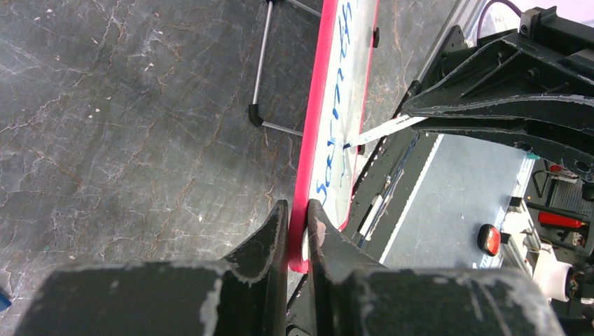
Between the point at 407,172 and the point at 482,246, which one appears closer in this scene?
the point at 407,172

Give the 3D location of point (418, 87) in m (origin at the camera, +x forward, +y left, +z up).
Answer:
(0.523, -0.202, 0.142)

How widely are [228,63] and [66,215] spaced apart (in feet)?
0.654

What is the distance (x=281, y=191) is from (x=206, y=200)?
0.091m

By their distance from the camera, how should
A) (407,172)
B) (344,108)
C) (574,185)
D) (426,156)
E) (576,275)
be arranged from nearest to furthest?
(344,108) → (407,172) → (426,156) → (576,275) → (574,185)

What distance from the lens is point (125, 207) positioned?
0.265 meters

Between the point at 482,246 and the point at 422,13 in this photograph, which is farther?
the point at 482,246

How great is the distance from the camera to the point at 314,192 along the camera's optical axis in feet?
0.463

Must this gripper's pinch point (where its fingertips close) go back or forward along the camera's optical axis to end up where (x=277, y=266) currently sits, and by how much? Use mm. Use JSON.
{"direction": "back", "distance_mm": 73}

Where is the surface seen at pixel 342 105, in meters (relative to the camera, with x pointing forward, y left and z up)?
(0.188, -0.025, 0.040)

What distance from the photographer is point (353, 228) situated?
17.48 inches

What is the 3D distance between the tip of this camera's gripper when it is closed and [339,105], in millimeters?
69

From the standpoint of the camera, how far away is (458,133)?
0.724 ft

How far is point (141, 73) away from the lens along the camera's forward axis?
0.267 meters

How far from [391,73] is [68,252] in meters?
0.461

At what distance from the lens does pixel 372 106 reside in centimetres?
45.4

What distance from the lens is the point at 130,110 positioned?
264 mm

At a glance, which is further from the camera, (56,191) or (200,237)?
(200,237)

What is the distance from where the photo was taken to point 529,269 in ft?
2.850

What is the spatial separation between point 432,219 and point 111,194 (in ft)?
1.710

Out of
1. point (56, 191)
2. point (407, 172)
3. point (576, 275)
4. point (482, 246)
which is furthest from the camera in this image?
point (576, 275)

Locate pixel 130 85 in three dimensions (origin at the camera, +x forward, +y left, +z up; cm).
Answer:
(26.3, 15.0, 7.3)

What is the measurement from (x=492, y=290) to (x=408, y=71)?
1.726 ft

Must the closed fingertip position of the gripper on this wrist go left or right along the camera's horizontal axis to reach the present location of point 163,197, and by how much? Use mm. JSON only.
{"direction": "left", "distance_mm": 128}

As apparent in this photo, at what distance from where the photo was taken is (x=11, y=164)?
220 mm

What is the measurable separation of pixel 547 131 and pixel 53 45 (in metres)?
0.354

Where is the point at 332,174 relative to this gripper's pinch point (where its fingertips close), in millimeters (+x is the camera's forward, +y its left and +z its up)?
(37, -21, 15)
